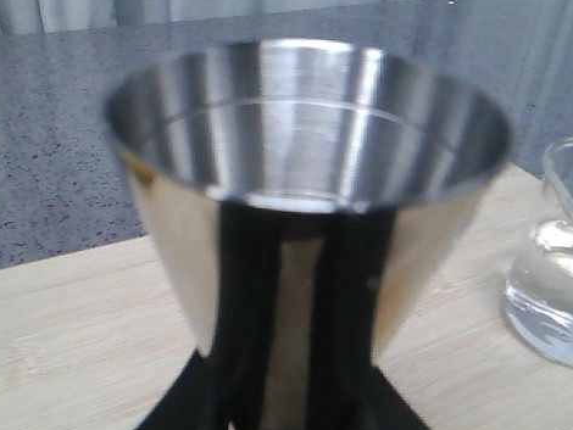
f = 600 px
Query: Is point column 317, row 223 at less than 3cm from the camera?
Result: No.
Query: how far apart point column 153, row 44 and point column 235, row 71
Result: About 41.8cm apart.
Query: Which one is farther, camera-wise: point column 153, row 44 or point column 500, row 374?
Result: Point column 153, row 44 is deeper.
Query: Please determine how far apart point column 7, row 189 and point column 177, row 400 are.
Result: About 24.9cm.
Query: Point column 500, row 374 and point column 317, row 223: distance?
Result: About 16.2cm.
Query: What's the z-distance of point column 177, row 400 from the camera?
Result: That's 7.8cm.
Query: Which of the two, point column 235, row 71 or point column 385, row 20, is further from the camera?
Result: The farther one is point column 385, row 20.
